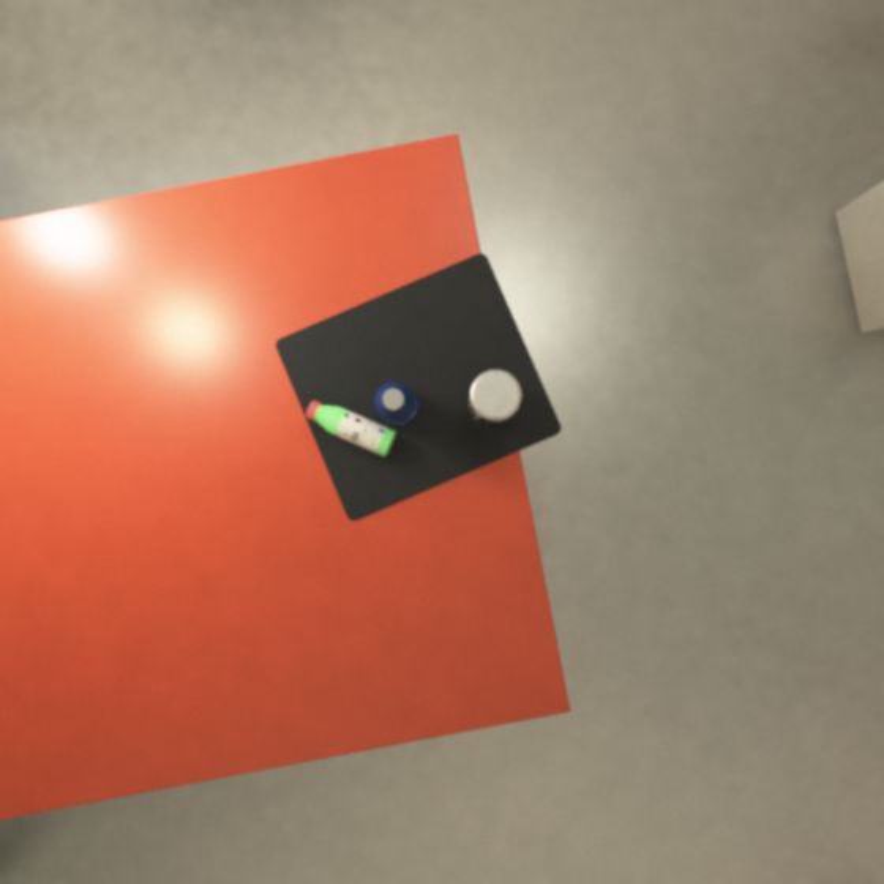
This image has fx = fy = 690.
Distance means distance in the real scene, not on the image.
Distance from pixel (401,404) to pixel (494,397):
13.5 cm
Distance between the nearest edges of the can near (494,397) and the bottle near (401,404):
8.1 cm
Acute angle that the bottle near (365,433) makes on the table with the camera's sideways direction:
24°
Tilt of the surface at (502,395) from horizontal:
0°
